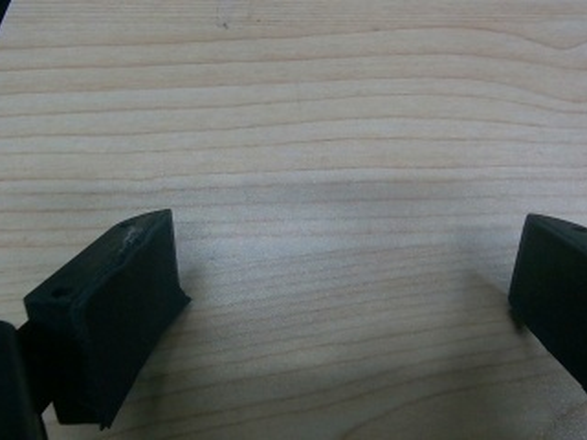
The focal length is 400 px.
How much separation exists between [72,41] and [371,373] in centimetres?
15.0

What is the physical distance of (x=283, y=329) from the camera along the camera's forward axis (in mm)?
98

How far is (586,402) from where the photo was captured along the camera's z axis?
3.44 inches

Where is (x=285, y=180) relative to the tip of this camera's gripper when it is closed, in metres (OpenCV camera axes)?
(-0.016, -0.019, 0.003)

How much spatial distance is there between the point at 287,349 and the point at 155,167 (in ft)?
0.216

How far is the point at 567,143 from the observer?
0.388 ft

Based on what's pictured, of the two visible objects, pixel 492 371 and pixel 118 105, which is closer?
pixel 492 371

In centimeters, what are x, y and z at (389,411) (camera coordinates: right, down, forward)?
(2.2, 4.3, 8.9)

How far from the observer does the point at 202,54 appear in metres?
0.140

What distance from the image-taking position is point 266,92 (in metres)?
0.131

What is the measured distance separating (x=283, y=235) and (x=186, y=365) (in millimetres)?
40

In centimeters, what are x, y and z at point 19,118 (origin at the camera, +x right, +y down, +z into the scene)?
(-8.8, -3.3, 13.0)

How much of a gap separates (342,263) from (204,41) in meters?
0.096

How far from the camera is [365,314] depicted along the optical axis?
0.323ft

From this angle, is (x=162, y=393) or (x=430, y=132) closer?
(x=162, y=393)

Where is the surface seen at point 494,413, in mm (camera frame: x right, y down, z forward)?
(45, 44, 87)

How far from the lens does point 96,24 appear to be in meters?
0.149

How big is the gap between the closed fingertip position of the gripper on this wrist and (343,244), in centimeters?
0.6

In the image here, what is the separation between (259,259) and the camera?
0.106 meters

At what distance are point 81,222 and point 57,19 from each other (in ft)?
0.296

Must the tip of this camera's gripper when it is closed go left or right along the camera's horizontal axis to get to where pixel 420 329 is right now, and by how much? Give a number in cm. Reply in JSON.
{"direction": "right", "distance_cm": 1.7}

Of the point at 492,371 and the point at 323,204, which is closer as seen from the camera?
the point at 492,371

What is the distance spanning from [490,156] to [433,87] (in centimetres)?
3.1

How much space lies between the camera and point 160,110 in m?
0.129

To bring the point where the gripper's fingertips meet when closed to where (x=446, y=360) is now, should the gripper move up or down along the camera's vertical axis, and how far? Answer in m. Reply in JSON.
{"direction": "down", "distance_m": 0.026}
